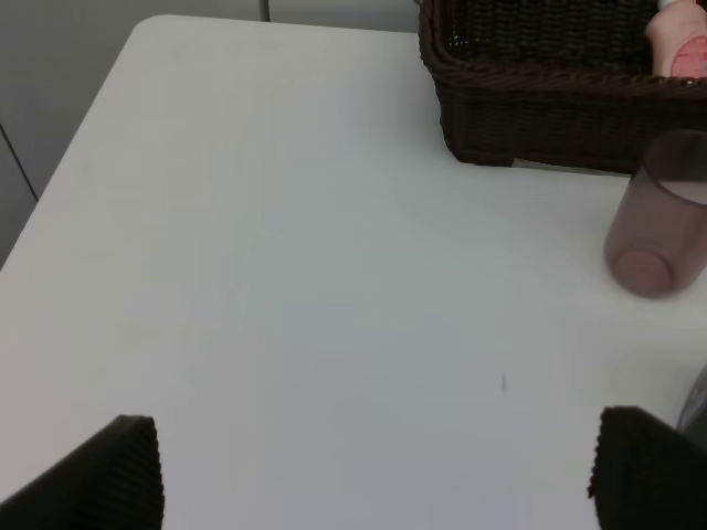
Could you estimate how far point (176, 500) is from the camera in inches? Roughly is fine.
14 inches.
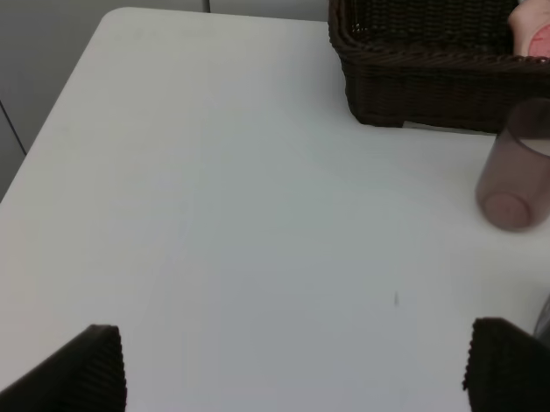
Could you estimate how far point (235, 144) is from the camera in inches? Roughly is fine.
20 inches.
